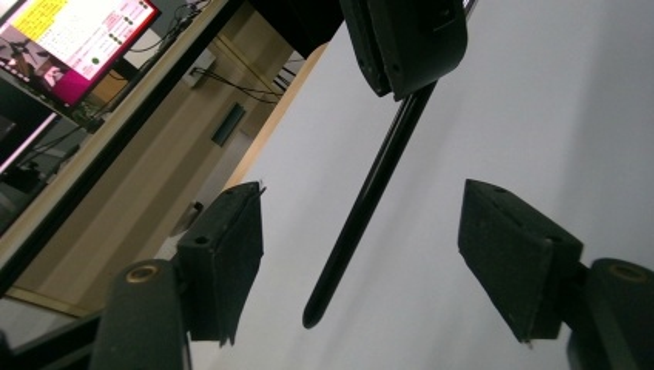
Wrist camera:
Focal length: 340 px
<question>Pixel <238, 221> is how far from the camera?</question>
<answer>3.3 in</answer>
<question>distance camera pixel <469, 22></question>
<answer>11.8 in</answer>
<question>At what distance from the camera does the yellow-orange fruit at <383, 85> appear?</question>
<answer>I don't see a yellow-orange fruit.</answer>
